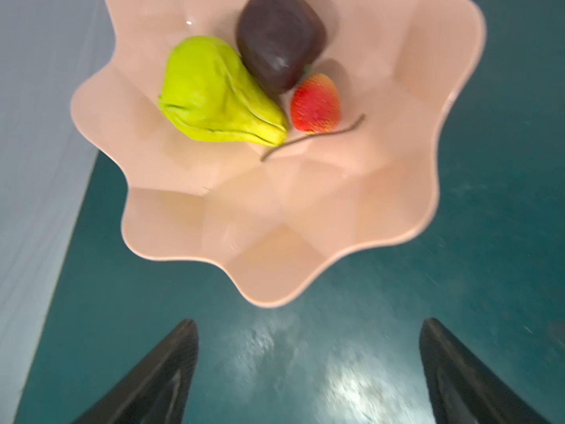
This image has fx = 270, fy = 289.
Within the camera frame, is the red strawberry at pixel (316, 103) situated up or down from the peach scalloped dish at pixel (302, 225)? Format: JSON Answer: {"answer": "up"}
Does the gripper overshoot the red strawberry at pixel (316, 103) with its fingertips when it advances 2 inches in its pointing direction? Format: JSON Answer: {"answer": false}
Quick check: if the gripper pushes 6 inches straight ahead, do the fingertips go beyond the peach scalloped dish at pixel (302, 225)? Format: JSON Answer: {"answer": true}
